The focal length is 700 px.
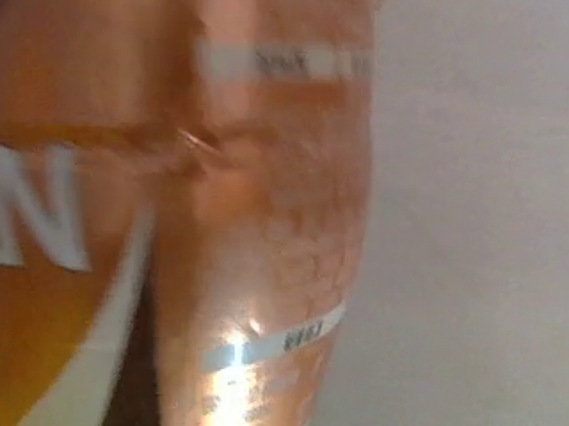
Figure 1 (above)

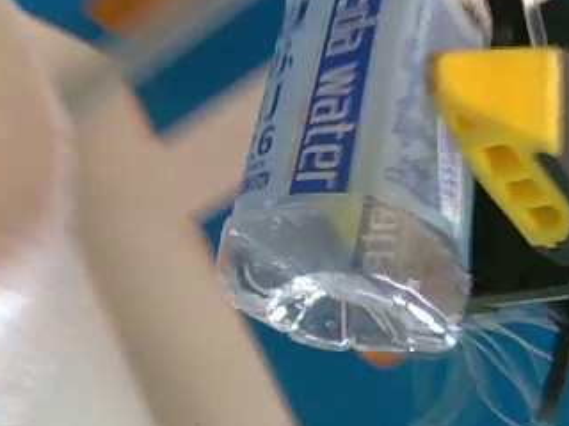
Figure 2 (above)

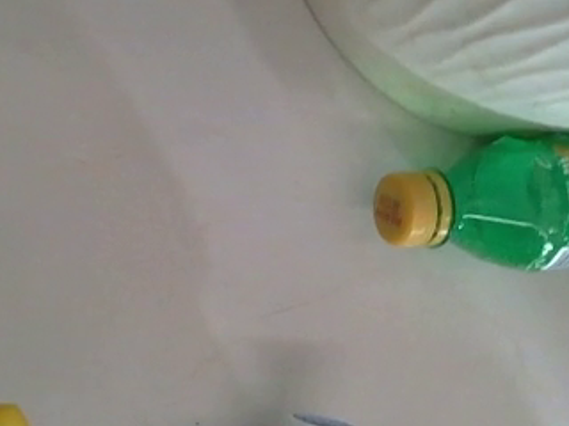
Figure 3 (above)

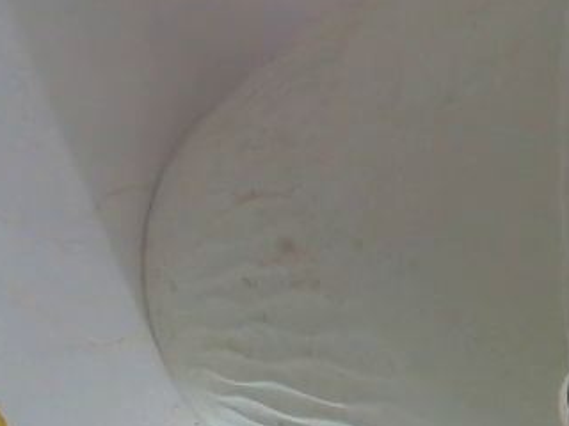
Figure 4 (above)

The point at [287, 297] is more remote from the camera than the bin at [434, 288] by 6.3 cm.
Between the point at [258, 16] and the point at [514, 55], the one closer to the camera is the point at [514, 55].
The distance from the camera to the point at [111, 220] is 34.1 cm.
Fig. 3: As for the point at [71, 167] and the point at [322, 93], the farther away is the point at [322, 93].
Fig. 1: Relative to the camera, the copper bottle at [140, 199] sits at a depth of 7.4 cm.
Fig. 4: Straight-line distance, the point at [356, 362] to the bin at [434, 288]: 4.6 cm.
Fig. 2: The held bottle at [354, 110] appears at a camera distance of 17.5 cm.
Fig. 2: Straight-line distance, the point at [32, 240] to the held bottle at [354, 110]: 14.3 cm.
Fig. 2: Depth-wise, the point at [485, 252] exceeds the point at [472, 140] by 5.8 cm.
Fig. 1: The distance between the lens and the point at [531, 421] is 13.1 cm.
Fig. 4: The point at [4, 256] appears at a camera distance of 31.3 cm.
